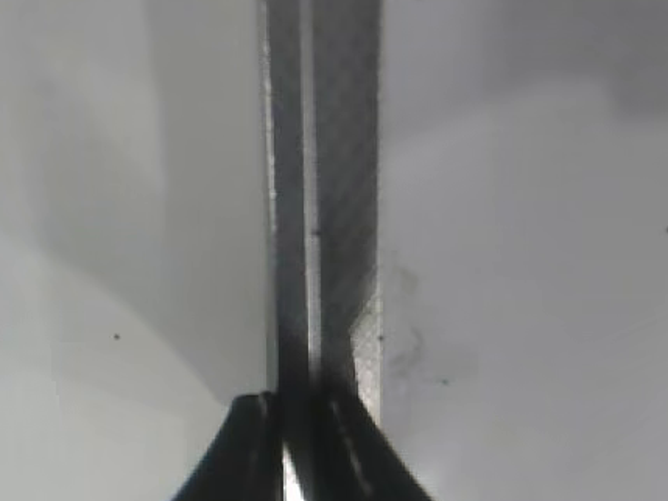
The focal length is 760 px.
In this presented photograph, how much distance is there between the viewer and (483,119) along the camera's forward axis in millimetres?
123

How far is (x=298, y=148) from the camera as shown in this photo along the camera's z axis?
11.2 cm

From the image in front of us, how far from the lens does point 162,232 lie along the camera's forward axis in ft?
0.434

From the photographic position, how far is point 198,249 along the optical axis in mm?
133

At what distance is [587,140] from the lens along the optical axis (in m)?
0.130

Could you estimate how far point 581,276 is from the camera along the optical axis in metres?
0.133

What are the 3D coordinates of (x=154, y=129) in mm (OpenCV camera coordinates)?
(-30, -20, 127)

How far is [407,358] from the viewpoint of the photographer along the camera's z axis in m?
0.131

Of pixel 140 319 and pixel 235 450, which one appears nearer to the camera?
pixel 235 450

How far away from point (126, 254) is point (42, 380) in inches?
1.18

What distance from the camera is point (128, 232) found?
0.132 metres

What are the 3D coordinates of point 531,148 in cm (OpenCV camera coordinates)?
(3.2, -1.6, 12.6)

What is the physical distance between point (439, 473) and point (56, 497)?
2.91 inches

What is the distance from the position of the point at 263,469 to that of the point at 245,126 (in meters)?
0.056

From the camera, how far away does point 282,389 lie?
12.0 cm

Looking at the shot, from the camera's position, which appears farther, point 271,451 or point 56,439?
point 56,439

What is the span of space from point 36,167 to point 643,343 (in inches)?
4.26

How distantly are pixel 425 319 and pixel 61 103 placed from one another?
71 mm

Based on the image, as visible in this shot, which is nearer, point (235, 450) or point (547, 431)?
point (235, 450)

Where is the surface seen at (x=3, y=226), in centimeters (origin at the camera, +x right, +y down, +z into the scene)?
(-5.7, -0.4, 13.0)

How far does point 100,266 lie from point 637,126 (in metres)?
0.095
